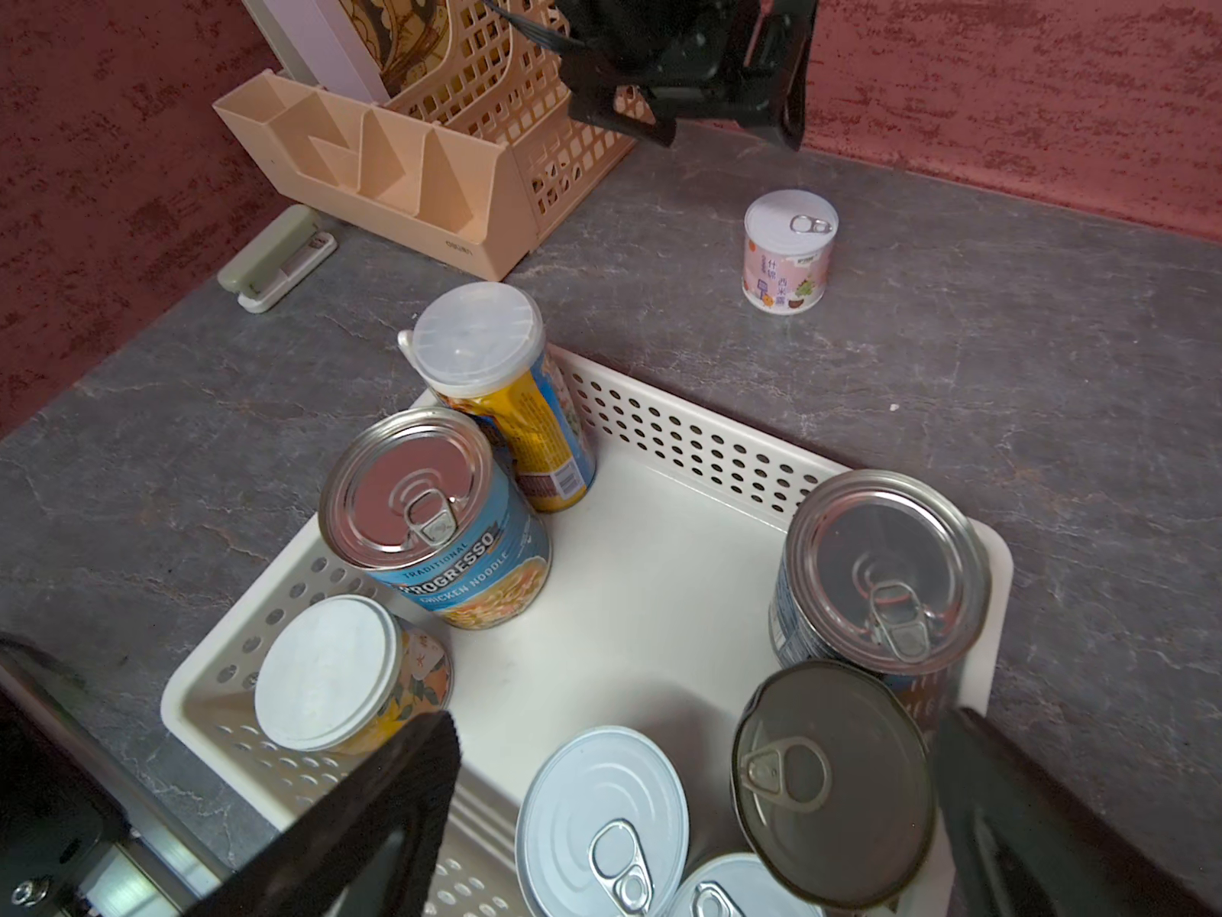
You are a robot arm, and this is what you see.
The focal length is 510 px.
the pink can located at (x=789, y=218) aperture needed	6.8cm
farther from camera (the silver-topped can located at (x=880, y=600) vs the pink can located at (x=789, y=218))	the pink can
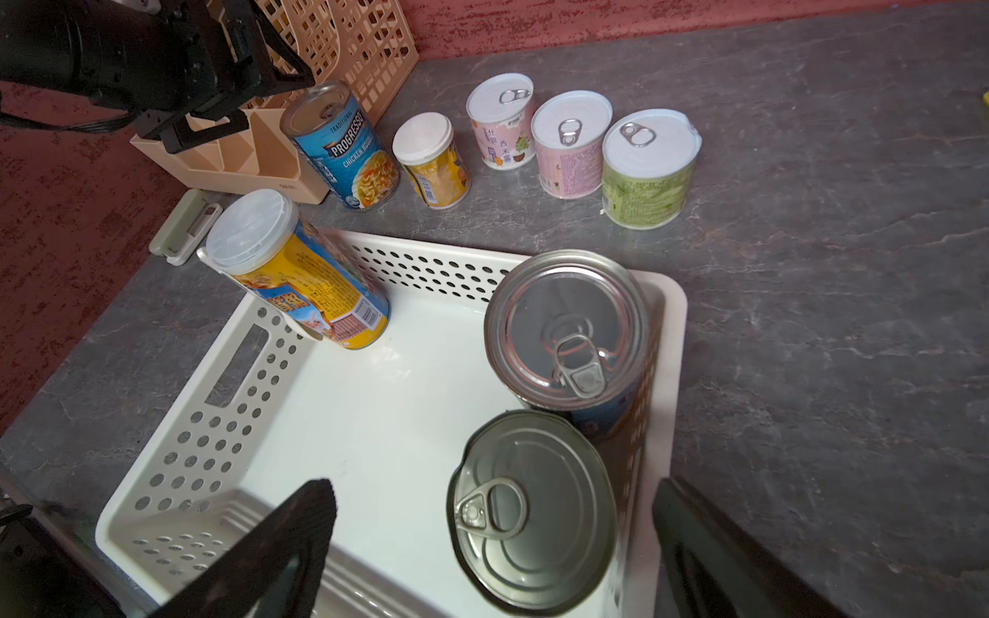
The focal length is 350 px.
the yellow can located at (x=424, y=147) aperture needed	5.7cm
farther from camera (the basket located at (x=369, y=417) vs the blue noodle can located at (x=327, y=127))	the blue noodle can
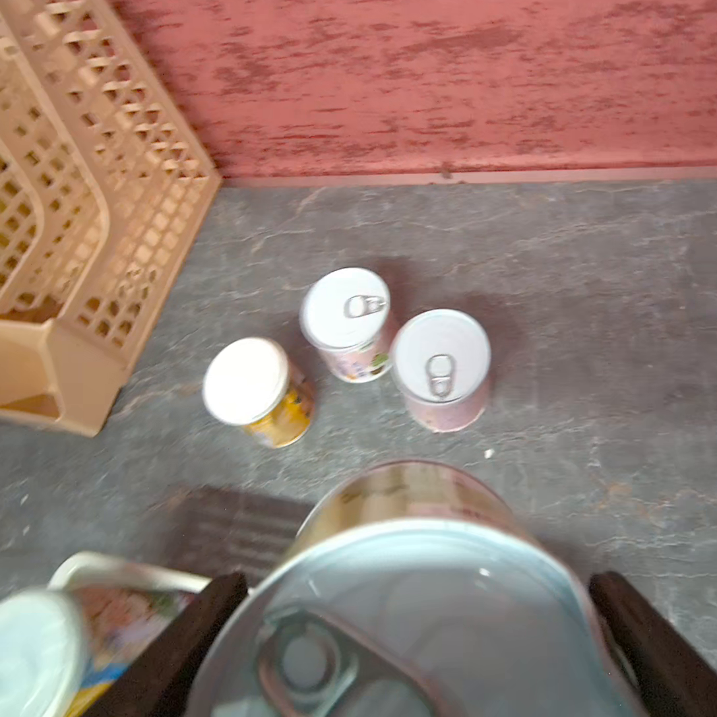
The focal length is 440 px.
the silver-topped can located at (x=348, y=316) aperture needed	7.4cm
